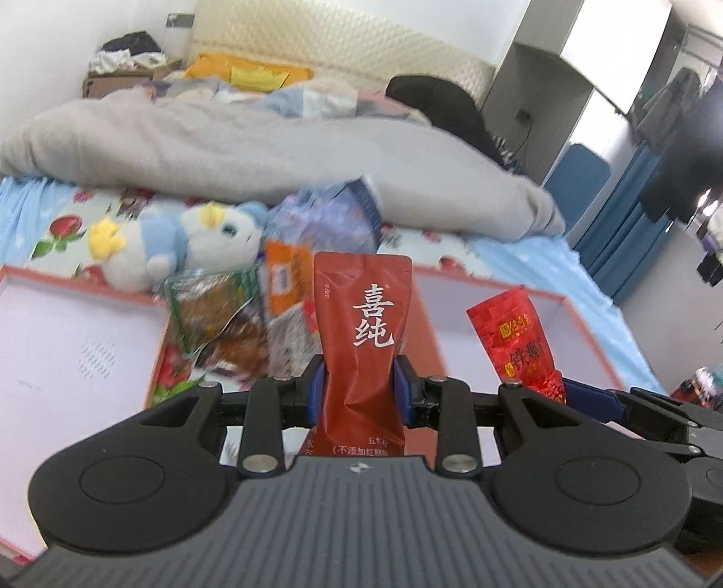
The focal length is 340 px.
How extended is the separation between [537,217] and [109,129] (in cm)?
117.9

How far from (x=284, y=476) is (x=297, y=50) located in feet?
6.52

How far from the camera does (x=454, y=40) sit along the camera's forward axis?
5.363 feet

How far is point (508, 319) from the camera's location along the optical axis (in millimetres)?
181

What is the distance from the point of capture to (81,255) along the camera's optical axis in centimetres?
39.6

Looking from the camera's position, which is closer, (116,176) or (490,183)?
(116,176)

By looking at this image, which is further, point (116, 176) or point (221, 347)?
point (116, 176)

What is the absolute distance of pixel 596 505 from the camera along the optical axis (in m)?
0.04

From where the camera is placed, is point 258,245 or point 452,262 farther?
point 452,262

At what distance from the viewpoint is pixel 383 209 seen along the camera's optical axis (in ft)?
2.33

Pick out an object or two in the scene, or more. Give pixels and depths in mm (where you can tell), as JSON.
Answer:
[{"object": "floral bedsheet", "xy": [59, 225]}, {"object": "dark red sachet", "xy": [361, 334], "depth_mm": 152}, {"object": "open pink-rimmed box", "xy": [79, 339], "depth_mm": 306}]

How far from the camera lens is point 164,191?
548mm

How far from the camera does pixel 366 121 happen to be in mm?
922

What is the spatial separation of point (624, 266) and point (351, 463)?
265.1 centimetres

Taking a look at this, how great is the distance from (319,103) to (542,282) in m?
0.84

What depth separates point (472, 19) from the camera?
153.2 cm

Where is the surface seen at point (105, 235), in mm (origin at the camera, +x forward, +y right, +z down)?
(323, -312, -58)

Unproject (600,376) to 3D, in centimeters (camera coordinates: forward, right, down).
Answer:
(43.6, 39.1, 15.1)
